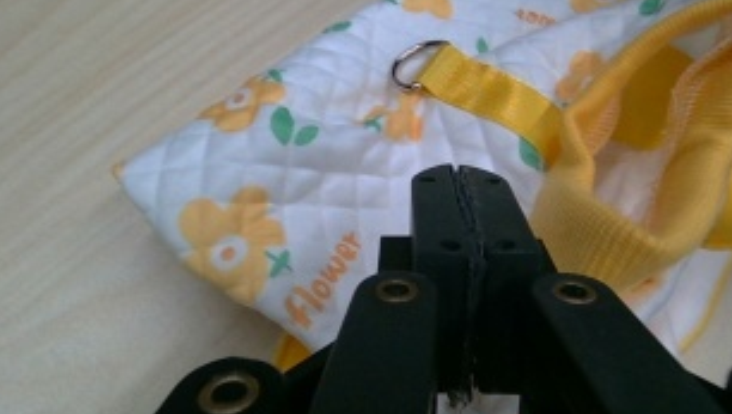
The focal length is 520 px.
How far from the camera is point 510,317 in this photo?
0.245 feet

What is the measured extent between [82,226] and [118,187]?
0.052ft

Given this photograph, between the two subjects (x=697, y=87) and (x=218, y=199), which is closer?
(x=697, y=87)

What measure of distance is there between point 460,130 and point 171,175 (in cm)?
8.5

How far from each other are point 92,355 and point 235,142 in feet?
0.24

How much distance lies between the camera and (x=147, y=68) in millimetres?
196

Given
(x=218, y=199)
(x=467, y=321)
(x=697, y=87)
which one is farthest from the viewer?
(x=218, y=199)

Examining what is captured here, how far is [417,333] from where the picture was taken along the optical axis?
2.39 inches

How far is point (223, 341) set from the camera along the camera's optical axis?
0.16 m

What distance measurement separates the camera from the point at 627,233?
90 mm

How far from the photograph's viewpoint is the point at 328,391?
5.3cm

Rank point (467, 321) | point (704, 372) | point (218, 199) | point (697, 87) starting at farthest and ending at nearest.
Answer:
point (704, 372), point (218, 199), point (697, 87), point (467, 321)

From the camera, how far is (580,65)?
16.6 centimetres

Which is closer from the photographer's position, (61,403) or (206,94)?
(61,403)

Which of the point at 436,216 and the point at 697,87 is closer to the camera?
the point at 436,216

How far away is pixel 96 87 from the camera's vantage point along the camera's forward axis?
19.0cm

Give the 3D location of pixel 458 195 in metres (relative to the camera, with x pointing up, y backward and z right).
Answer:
(0.002, -0.092, 0.017)

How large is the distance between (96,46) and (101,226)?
0.07 meters

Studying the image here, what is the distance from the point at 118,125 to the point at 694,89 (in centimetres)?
17.8

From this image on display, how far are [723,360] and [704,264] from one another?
0.108ft

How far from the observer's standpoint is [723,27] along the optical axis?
0.12 meters

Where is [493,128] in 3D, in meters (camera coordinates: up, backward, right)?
(0.024, -0.157, 0.040)

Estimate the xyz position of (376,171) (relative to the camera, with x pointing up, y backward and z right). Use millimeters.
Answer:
(11, -152, 4)
